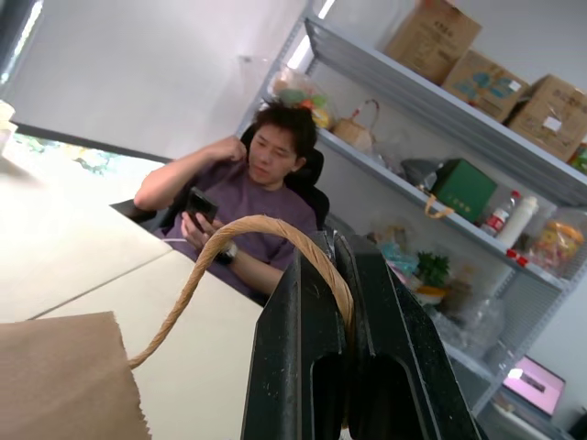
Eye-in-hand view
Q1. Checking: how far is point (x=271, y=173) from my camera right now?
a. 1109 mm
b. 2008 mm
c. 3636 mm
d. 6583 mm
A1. a. 1109 mm

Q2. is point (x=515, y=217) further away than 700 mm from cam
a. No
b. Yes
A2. b. Yes

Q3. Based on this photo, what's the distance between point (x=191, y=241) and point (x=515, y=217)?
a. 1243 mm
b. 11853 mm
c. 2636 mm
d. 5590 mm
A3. a. 1243 mm

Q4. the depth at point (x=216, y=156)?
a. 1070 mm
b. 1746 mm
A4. a. 1070 mm

